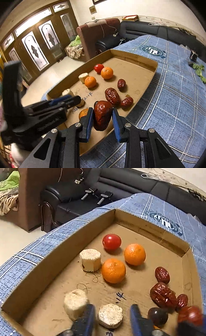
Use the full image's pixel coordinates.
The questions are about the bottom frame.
Which one is more distant from the lens: the shallow cardboard tray @ 62,249 or the red tomato @ 112,242? -> That would be the red tomato.
Depth of the surface at 69,247 from the viewer, in mm? A rough figure will do. -> Its depth is about 185 mm.
Which is the far one, the blue checked cloth @ 6,279 or the surface at 94,169? -> I'd go with the surface at 94,169.
depth of the surface at 91,168
Report lengths in mm. A rough figure will do. -> That's 1434 mm.
